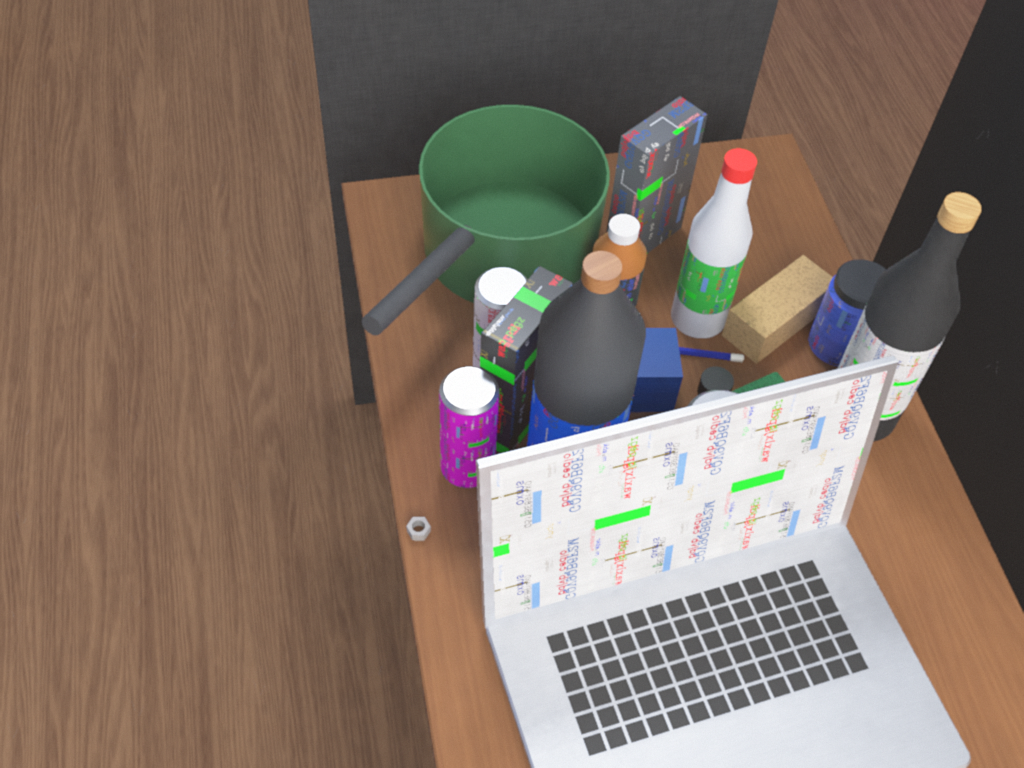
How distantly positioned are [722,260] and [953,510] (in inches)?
13.08

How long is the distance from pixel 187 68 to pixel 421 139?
1.138 meters

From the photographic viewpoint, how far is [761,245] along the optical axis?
135.1 cm

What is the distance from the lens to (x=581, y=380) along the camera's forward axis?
95.8cm

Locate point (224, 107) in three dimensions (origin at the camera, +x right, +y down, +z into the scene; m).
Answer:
(-0.585, -0.563, 2.412)

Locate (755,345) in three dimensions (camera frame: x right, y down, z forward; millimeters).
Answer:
(254, -40, 1234)

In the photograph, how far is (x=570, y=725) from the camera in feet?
3.292

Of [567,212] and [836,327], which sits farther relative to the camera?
[567,212]

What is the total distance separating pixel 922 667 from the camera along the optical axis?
1048mm

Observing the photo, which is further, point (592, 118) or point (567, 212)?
point (592, 118)

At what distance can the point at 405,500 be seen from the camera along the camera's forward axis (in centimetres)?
113.7

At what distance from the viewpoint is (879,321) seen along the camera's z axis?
1.072 meters

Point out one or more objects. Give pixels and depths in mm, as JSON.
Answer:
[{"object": "cap", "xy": [715, 380], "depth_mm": 1207}, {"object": "pot", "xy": [503, 196], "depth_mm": 1373}]

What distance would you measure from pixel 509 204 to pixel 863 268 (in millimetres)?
408

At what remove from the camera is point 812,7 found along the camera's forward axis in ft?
8.810

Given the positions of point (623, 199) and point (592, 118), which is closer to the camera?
point (623, 199)

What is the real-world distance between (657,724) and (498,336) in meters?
0.359

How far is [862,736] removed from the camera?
3.309 ft
